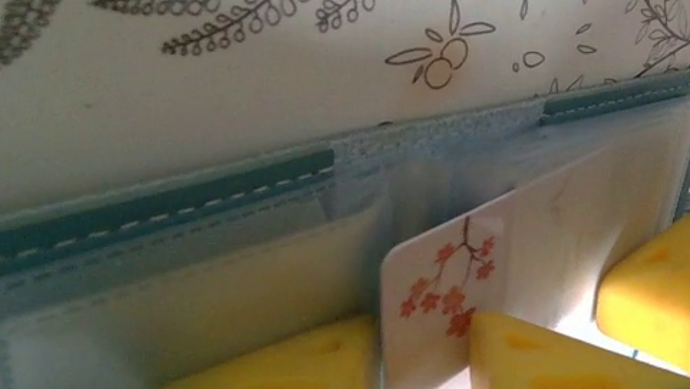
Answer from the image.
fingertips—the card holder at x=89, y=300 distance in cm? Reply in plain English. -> Looks like 5 centimeters.
